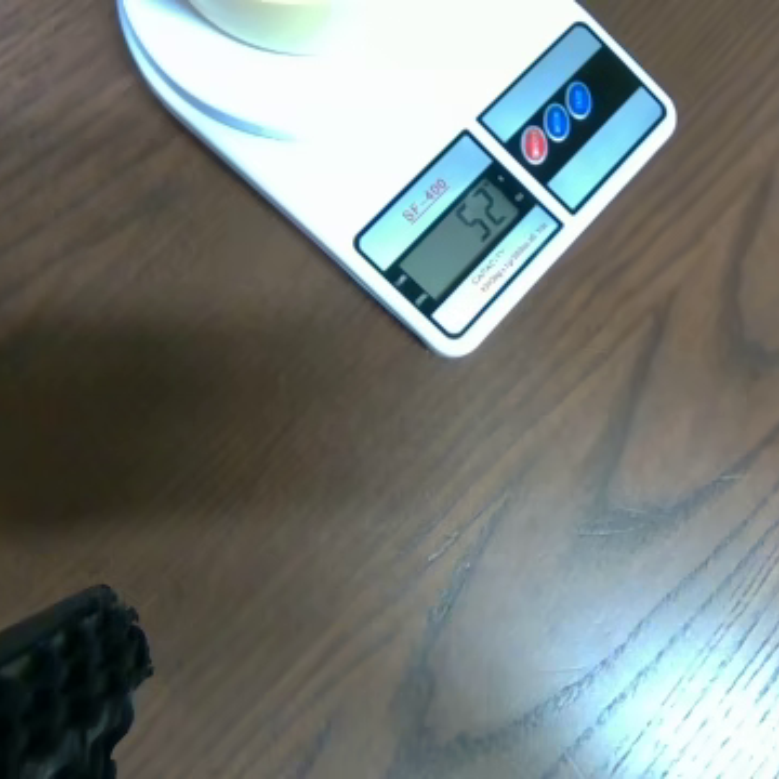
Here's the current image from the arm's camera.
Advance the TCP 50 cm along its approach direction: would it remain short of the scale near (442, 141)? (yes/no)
no
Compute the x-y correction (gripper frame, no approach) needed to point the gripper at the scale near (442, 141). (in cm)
1.3 to the left, 3.8 up
